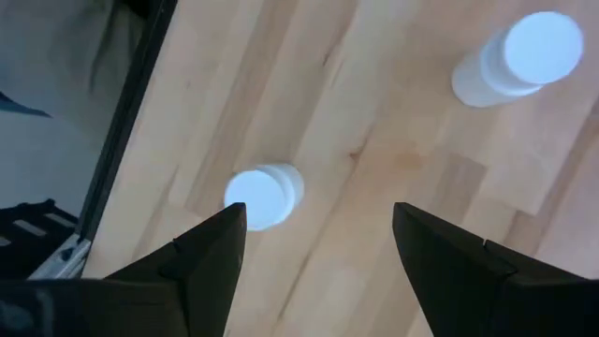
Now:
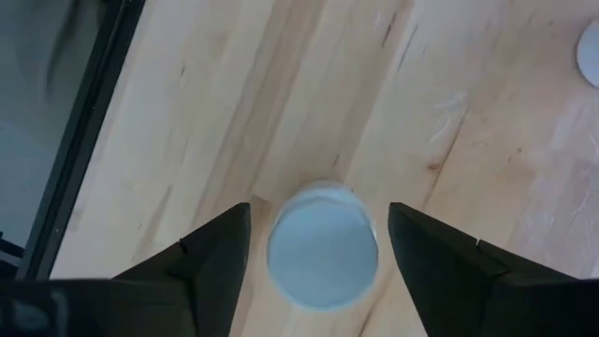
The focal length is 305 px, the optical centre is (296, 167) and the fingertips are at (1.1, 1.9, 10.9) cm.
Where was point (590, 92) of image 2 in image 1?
[460, 106]
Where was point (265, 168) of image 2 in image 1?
[241, 153]
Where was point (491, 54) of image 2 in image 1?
[396, 75]
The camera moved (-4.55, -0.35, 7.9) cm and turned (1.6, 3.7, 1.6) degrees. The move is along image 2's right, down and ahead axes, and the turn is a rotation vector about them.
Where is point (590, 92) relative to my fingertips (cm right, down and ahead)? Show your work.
Same point in image 1: (460, 106)
Lens distortion: small
With the camera's turn undone = (460, 106) rotated by (-1.6, -3.7, -1.6) degrees = (433, 112)
Disparity in x = 433 - 590 = -157 px
Pixels from centre = 433 - 296 = 137 px
Depth = (focal length · move right - pixels from centre · move ahead) / disparity = (305 · (-4.55) - 137 · 7.9) / (-157) = (-1387.75 - 1082.3) / (-157) = -2470.05 / (-157) = 15.7 cm
Right of the camera ≈ 15.3 cm
Down from the camera ≈ -3.9 cm
Offset = (right, down, depth) - fingertips = (15.3, -3.9, 15.7) - (1.1, 1.9, 10.9) = (14.2, -5.8, 4.8) cm
Would the fingertips close on that exact spot? no
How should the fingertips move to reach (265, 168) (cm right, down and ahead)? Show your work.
Same point in image 1: (241, 153)
Lens distortion: small
With the camera's turn undone = (241, 153) rotated by (-1.6, -3.7, -1.6) degrees = (220, 163)
Disparity in x = 220 - 265 = -45 px
Pixels from centre = 220 - 296 = -76 px
Depth = (focal length · move right - pixels from centre · move ahead) / disparity = (305 · (-4.55) - (-76) · 7.9) / (-45) = (-1387.75 - (-600.4)) / (-45) = -787.35 / (-45) = 17.5 cm
Right of the camera = (x - centre x) · depth / focal length = (265 - 296) · 17.5 / 305 = -1.8 cm
Down from the camera = (y - centre y) · depth / focal length = (168 - 167) · 17.5 / 305 = 0.1 cm
Offset = (right, down, depth) - fingertips = (-1.8, 0.1, 17.5) - (1.1, 1.9, 10.9) = (-2.9, -1.8, 6.6) cm
Would the fingertips close on that exact spot? no
